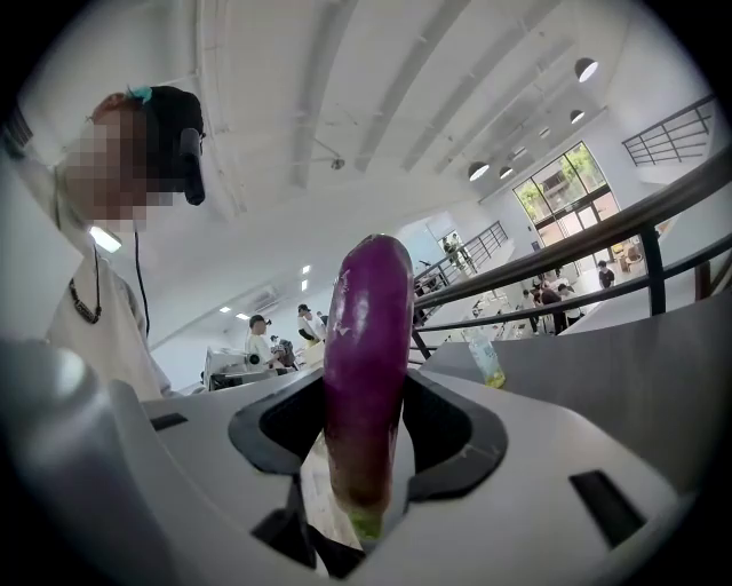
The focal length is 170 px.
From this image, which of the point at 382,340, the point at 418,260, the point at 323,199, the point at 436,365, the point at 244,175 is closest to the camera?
the point at 382,340

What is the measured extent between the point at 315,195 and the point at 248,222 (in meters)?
1.310

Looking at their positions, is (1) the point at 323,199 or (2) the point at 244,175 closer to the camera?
(2) the point at 244,175

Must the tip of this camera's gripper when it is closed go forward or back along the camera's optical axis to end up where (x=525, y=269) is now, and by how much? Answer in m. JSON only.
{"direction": "forward", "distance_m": 0.393}

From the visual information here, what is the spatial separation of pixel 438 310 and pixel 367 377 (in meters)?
3.600

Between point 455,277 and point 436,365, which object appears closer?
point 436,365

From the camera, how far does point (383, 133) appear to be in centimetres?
253.4

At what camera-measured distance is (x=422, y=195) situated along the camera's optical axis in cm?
408.6

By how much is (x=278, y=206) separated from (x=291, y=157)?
2.788 ft

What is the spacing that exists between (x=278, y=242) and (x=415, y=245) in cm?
394.4

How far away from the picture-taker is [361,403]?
74 millimetres

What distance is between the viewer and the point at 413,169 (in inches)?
155.92

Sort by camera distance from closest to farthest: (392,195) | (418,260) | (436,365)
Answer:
(436,365) → (392,195) → (418,260)

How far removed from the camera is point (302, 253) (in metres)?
2.710

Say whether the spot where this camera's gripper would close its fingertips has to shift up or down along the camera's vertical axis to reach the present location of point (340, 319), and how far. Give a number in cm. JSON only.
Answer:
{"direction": "up", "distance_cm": 3.8}

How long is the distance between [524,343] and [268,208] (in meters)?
3.456

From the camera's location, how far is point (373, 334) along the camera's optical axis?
77 millimetres

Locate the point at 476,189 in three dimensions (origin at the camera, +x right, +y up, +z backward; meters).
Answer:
(3.987, 3.613, -5.164)

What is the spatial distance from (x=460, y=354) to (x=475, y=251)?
197.74 inches

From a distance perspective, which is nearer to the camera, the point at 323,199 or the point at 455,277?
the point at 323,199

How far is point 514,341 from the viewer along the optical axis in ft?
1.753

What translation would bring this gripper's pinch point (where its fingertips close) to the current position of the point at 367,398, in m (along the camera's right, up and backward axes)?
(0.008, 0.001, 0.033)

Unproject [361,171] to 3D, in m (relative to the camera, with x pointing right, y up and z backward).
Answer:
(-0.091, 2.580, -3.370)

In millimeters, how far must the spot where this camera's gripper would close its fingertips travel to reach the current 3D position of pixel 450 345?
892

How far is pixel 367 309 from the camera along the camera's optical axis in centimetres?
7.9

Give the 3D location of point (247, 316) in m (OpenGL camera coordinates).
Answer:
(-4.754, -1.095, -6.144)

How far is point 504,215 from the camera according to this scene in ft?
15.597
